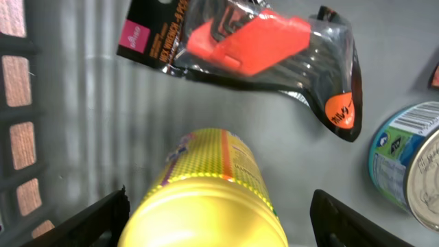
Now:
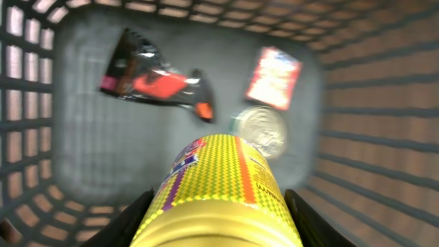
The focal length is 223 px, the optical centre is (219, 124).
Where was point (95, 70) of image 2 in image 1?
[115, 10]
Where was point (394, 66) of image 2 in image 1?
out of view
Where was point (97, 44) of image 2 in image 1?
out of view
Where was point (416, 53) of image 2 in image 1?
out of view
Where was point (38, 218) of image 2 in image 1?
out of view
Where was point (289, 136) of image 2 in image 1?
out of view
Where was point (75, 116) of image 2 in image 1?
[84, 102]
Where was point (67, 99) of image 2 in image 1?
[68, 68]
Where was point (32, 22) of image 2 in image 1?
out of view
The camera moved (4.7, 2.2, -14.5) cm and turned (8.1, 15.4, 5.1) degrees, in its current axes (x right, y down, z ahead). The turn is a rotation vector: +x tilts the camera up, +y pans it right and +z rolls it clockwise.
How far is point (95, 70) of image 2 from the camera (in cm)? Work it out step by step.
Match in image 1: (115, 10)
Lens distortion: small
With the camera's turn undone = (115, 10) rotated by (-8.1, -15.4, -5.1) degrees = (29, 44)
Disparity in x = 29 - 95 = -66 px
Pixels from centre = 29 - 219 = -190 px
Depth = (focal length * move right - pixels from centre * move ahead) / disparity = (223 * 4.7 - (-190) * (-14.5)) / (-66) = (1048.1 - 2755) / (-66) = -1706.9 / (-66) = 25.9 cm
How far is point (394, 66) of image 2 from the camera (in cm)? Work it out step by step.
Match in image 1: out of view, so can't triangulate
Depth by eye ~ 25.5 cm
